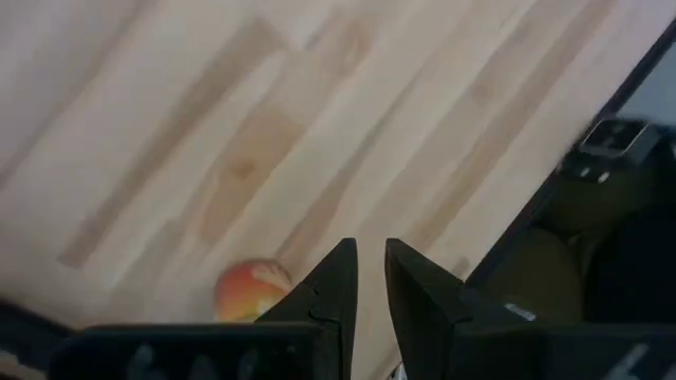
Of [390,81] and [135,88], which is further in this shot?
[390,81]

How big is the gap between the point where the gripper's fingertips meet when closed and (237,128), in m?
0.196

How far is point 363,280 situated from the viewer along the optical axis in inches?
13.09

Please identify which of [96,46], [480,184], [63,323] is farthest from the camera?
[480,184]

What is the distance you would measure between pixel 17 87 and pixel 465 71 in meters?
0.341

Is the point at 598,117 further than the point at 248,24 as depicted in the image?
Yes

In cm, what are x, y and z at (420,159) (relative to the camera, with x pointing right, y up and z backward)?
(7.4, 3.1, -31.9)

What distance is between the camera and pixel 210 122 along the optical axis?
0.262 meters

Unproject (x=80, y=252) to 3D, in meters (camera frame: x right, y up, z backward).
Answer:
(-0.198, -0.045, -0.258)

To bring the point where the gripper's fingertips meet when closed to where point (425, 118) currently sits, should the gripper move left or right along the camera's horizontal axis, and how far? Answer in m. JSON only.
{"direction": "right", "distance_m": 0.066}

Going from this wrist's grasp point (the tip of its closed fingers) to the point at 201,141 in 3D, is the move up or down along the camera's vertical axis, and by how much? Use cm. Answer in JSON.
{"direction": "up", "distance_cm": 5.9}

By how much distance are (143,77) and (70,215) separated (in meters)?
0.116

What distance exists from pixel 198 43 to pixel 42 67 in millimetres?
100

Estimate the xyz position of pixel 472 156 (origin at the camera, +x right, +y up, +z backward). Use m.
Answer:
(0.129, 0.036, -0.334)

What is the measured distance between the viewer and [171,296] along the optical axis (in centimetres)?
28.5

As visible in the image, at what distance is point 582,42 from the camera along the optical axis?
34.0cm

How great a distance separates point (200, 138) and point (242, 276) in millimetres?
111

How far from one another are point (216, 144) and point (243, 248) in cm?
9.0

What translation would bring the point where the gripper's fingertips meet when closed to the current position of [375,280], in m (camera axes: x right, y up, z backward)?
(0.024, -0.066, -0.227)

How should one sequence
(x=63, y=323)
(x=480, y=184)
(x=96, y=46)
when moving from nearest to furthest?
(x=96, y=46) → (x=63, y=323) → (x=480, y=184)

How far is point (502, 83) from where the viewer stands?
325mm

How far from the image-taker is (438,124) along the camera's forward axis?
0.315 metres

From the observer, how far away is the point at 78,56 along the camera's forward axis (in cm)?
22.9

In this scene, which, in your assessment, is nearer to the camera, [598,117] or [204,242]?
[204,242]

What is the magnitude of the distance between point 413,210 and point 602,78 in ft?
0.820

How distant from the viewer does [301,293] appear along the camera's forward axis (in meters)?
0.069

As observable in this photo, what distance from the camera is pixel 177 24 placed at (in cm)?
24.1
